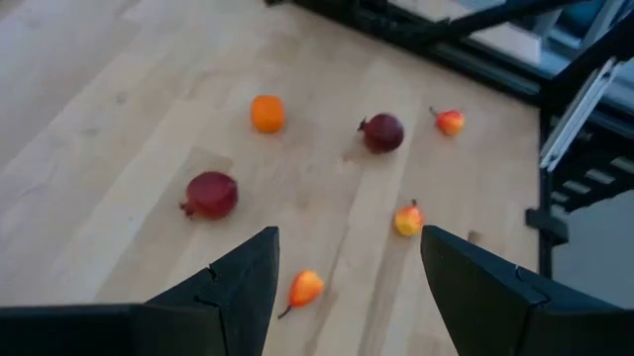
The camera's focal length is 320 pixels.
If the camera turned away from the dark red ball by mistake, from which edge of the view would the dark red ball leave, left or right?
left
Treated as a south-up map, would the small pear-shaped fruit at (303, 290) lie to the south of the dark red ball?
no
